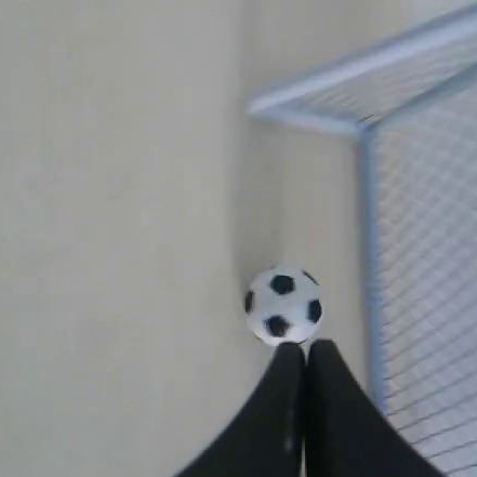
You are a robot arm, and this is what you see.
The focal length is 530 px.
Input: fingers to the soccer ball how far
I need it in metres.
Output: About 0.084 metres.
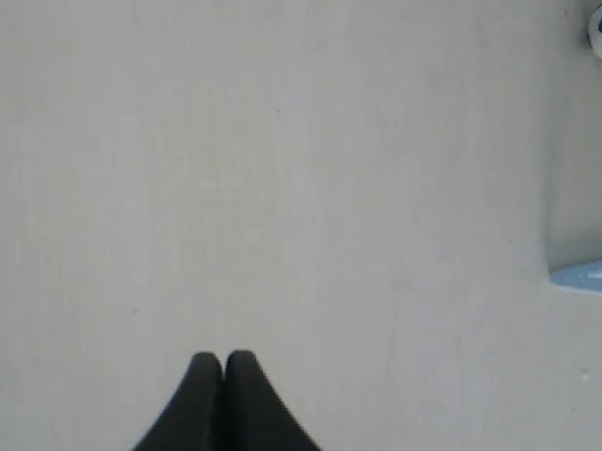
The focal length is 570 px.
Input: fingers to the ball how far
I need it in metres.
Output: About 0.306 metres.
